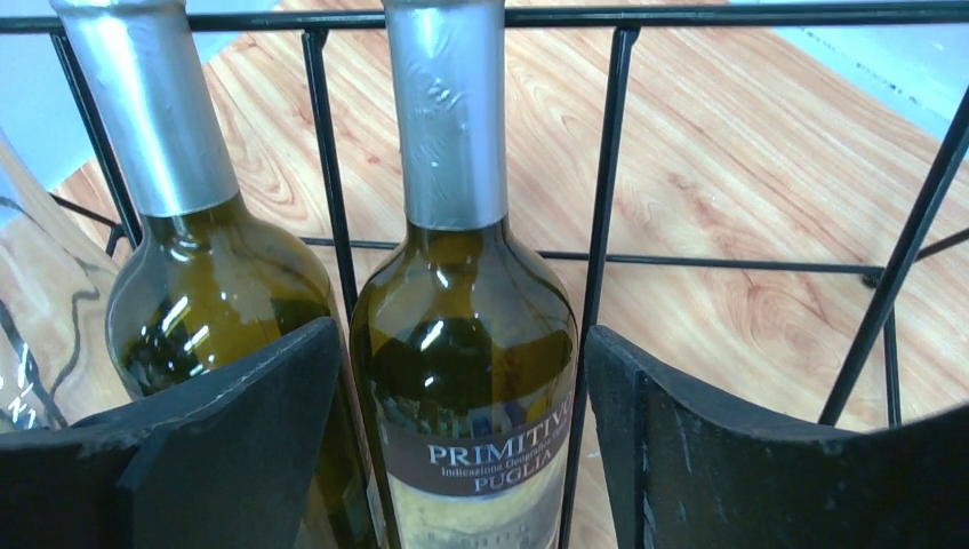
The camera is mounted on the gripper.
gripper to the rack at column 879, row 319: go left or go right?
right
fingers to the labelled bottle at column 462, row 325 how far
16 millimetres
